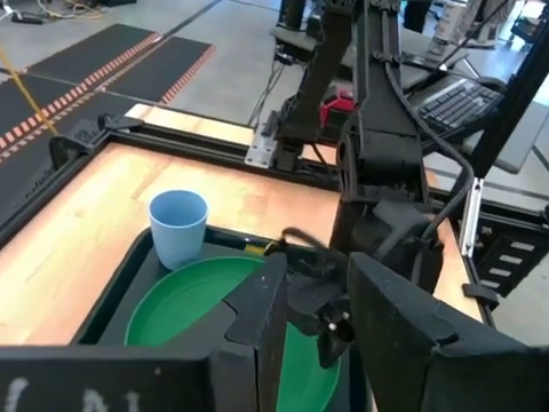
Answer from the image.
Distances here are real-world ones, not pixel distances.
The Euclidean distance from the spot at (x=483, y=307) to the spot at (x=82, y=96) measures 2635 mm.
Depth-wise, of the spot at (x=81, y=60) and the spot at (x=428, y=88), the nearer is the spot at (x=428, y=88).
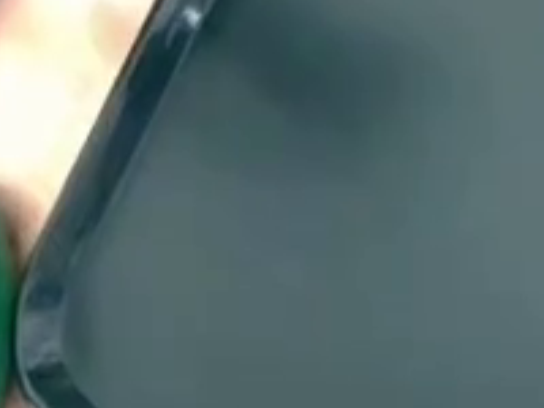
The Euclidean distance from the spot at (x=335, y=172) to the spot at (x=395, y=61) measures 59 mm.
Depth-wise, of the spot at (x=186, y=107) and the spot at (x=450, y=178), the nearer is the spot at (x=450, y=178).
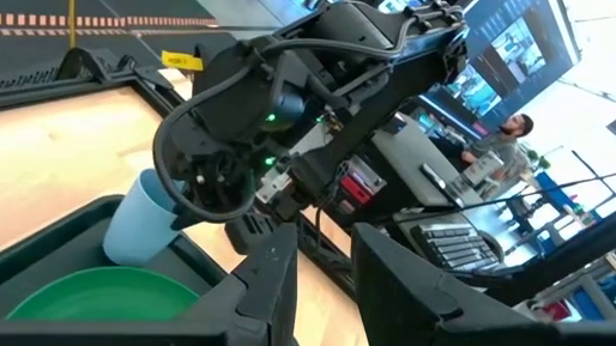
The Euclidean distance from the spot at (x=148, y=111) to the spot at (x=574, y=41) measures 1239 mm.
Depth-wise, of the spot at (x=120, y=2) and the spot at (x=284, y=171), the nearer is the spot at (x=284, y=171).
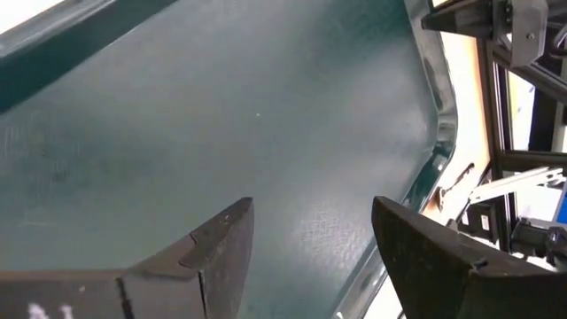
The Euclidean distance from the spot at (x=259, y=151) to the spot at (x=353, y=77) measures 127 mm.
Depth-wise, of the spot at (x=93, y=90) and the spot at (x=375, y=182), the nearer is the spot at (x=93, y=90).
